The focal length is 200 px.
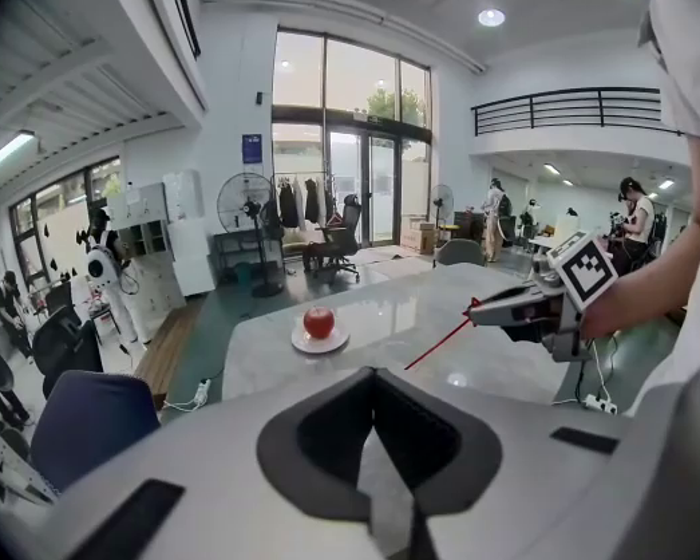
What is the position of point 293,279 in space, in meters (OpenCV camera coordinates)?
(-0.775, -0.007, 2.760)

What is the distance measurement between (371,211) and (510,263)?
2974mm

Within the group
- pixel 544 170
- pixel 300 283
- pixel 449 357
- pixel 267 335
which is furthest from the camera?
pixel 544 170

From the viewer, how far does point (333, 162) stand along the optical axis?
3195mm

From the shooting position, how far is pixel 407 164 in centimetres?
367.9

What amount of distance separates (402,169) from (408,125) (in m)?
0.934

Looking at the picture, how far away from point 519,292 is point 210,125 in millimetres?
3567

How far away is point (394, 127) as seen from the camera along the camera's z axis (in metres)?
3.249

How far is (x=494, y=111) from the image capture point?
300.8 cm

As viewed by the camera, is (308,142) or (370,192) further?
(370,192)

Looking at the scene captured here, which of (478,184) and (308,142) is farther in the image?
(478,184)

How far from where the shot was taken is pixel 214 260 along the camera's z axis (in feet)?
8.454

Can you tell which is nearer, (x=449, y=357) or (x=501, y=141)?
(x=449, y=357)

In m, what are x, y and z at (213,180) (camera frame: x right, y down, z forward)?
(-1.924, -1.360, 2.391)

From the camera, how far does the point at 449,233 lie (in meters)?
3.676

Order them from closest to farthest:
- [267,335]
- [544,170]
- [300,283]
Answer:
[267,335]
[300,283]
[544,170]

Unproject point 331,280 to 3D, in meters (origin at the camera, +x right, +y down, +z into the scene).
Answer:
(-0.250, 0.010, 2.686)

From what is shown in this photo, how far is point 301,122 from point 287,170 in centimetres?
82.9

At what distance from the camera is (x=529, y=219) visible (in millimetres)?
4162

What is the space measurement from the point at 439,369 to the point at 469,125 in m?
5.518

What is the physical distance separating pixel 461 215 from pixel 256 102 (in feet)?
14.065

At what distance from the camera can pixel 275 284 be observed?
255.5 centimetres

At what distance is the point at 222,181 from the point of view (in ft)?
8.045
